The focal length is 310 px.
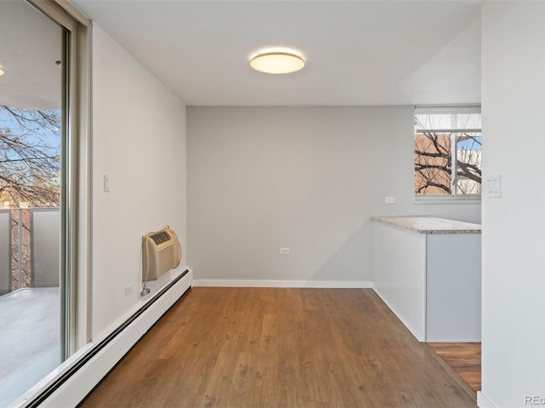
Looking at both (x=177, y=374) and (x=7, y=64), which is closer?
(x=7, y=64)

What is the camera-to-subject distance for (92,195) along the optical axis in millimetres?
2016

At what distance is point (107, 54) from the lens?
7.23 feet

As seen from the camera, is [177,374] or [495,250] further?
[177,374]

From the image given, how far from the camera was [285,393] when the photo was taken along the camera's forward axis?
1.86 metres

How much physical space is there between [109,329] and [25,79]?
1631 millimetres

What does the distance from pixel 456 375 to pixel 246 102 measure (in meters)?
3.37

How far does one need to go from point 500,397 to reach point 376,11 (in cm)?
226

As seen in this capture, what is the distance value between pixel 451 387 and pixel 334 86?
2746 millimetres

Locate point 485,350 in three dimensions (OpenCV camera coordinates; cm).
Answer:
(118, 81, 170)

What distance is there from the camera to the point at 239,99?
3687 millimetres

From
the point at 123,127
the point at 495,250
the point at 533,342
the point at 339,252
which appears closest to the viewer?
the point at 533,342

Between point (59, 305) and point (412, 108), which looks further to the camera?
point (412, 108)

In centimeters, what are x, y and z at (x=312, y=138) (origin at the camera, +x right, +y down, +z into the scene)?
(52, -85, 401)

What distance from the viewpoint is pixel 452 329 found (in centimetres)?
248

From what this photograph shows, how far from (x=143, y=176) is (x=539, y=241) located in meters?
2.75

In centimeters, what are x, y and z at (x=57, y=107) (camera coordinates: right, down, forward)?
(-125, -56, 185)

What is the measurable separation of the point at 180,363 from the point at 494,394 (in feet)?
6.27

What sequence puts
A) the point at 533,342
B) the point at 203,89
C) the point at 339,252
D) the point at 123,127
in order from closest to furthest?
the point at 533,342, the point at 123,127, the point at 203,89, the point at 339,252

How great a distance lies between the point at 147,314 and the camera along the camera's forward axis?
2.72 m

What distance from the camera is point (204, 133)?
13.3 ft

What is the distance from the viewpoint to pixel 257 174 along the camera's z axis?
13.3 feet

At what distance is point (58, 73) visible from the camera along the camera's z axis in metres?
1.86
